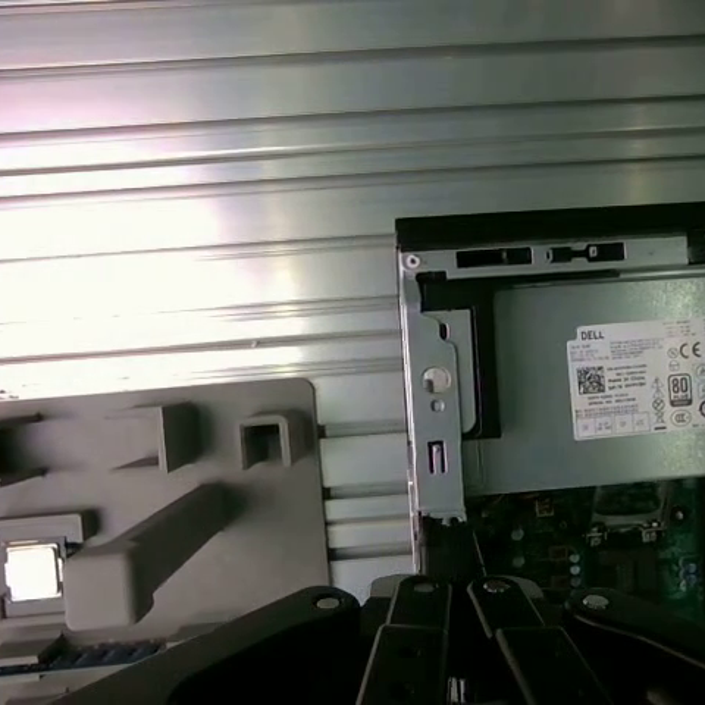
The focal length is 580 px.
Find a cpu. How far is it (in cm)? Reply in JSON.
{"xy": [34, 570], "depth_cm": 34.7}
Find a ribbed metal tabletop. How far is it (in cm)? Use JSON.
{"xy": [178, 176], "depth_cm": 36.7}
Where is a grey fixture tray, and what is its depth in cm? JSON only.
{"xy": [149, 486], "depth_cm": 36.2}
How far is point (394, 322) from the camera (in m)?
0.372
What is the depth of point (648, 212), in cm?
20.7
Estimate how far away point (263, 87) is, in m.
0.367
